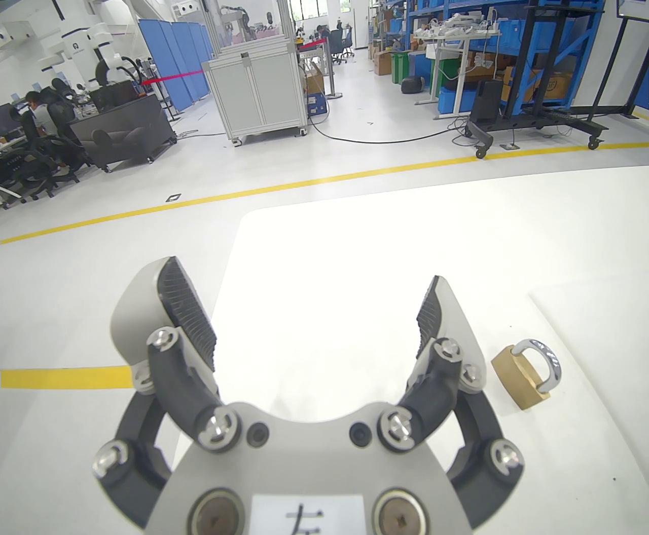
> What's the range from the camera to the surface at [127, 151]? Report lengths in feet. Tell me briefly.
9.8 ft.
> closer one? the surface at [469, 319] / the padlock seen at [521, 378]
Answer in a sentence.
The padlock seen at [521, 378] is nearer.
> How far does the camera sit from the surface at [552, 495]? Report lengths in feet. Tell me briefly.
0.5 ft from the camera.
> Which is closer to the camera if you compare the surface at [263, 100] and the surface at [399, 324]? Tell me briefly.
Going with the surface at [399, 324].
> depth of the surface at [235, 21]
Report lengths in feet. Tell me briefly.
7.3 ft, roughly.
